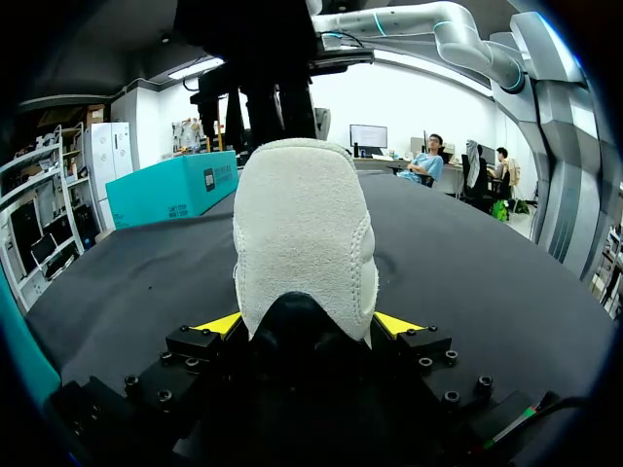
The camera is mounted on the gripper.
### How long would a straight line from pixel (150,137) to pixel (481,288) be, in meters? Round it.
4.08 m

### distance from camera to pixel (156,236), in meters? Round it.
0.31 m

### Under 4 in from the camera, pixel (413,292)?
No

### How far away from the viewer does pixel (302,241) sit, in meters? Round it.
0.08 m

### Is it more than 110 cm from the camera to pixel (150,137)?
Yes

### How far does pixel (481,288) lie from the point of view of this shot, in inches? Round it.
6 in

